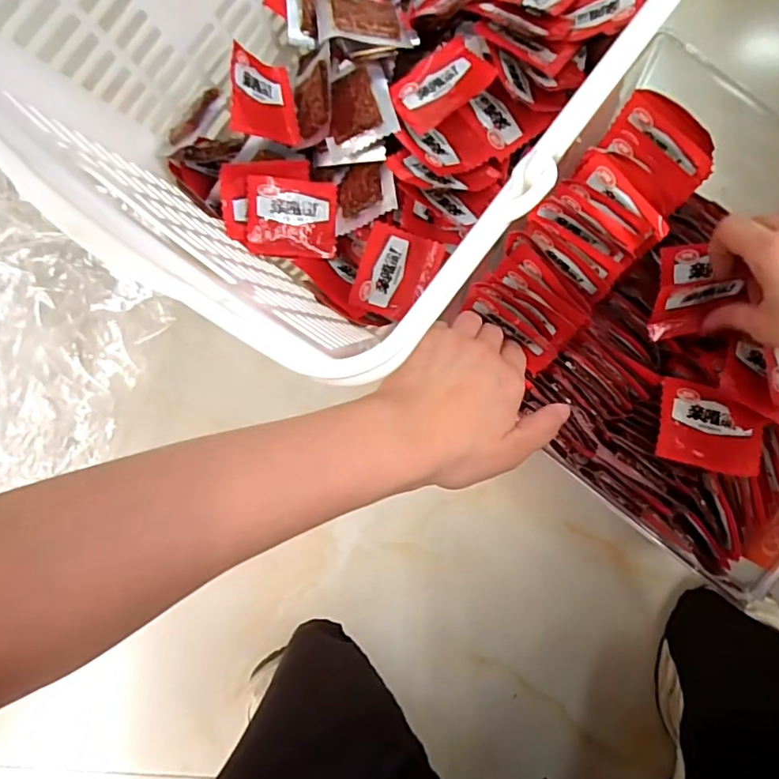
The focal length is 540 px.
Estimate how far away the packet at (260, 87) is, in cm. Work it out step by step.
Edge pixels: (234, 41), (298, 145)
Real size ≈ 9.2 cm
Size in the image = √((298 − 234)² + (145 − 41)²) = 122 px
Distance = focal length × real size / size in the image = 540 × 9.2 / 122 = 40.7 cm
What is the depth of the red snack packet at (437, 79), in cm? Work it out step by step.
Edge pixels: (397, 115), (486, 47)
Real size ≈ 8.4 cm
Size in the image = √((486 − 397)² + (115 − 47)²) = 112 px
Distance = focal length × real size / size in the image = 540 × 8.4 / 112 = 40.5 cm
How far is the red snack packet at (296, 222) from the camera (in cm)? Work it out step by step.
Edge pixels: (247, 217), (336, 217)
Real size ≈ 7.0 cm
Size in the image = 336 − 247 = 89 px
Distance = focal length × real size / size in the image = 540 × 7.0 / 89 = 42.5 cm
